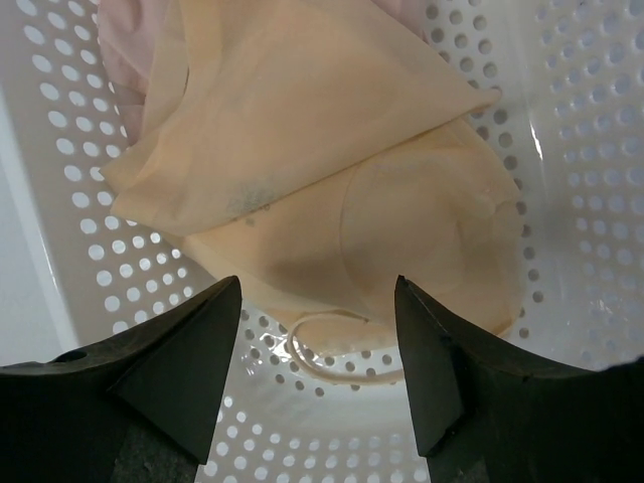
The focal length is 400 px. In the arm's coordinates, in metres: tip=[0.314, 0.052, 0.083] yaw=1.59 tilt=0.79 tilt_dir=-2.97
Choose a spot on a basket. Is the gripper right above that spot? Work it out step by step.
Basket: at (565, 59)
Spot straight below the gripper: (324, 278)
Offset right in the image ≈ 0.102 m
Offset up in the image ≈ 0.095 m
Image right, in the arm's axes = (cos(yaw), sin(yaw)) = (cos(1.59), sin(1.59)) = (-0.019, 1.000)
Image up, in the arm's axes = (-sin(yaw), cos(yaw)) = (-1.000, -0.019)
Move = offset right × image right + offset up × image up = 0.102 × (-0.019, 1.000) + 0.095 × (-1.000, -0.019) = (-0.097, 0.100) m
Goal = tip + move = (0.314, 0.052) + (-0.097, 0.100) = (0.217, 0.152) m
Length of the move = √((-0.097)² + 0.100²) = 0.139 m
Lined up (within 0.02 m)? 0.139 ≥ 0.02, so no
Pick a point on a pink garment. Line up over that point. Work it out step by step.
Pink garment: at (131, 24)
Spot straight below the gripper: (324, 278)
Offset right in the image ≈ -0.085 m
Offset up in the image ≈ 0.109 m
Image right, in the arm's axes = (cos(yaw), sin(yaw)) = (cos(1.59), sin(1.59)) = (-0.019, 1.000)
Image up, in the arm's axes = (-sin(yaw), cos(yaw)) = (-1.000, -0.019)
Move = offset right × image right + offset up × image up = -0.085 × (-0.019, 1.000) + 0.109 × (-1.000, -0.019) = (-0.107, -0.087) m
Goal = tip + move = (0.314, 0.052) + (-0.107, -0.087) = (0.207, -0.035) m
Length of the move = √((-0.107)² + (-0.087)²) = 0.138 m
Lined up already (within 0.02 m)? 0.138 ≥ 0.02, so no
